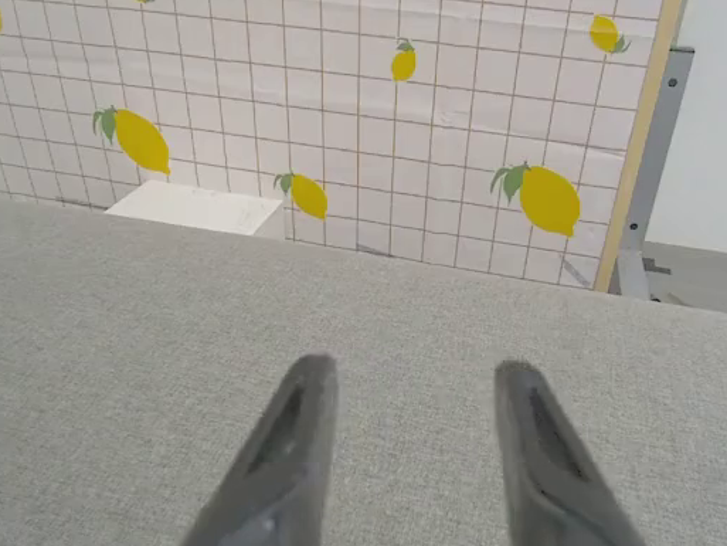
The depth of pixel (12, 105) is 108 centimetres.
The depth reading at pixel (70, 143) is 109 centimetres.
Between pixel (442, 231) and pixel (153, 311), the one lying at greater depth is pixel (442, 231).
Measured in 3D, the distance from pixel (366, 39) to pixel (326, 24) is 5 centimetres.
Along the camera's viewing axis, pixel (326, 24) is 89 centimetres out.
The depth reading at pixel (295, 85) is 94 centimetres.
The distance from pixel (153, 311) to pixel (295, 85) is 61 centimetres.
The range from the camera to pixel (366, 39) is 88 centimetres.
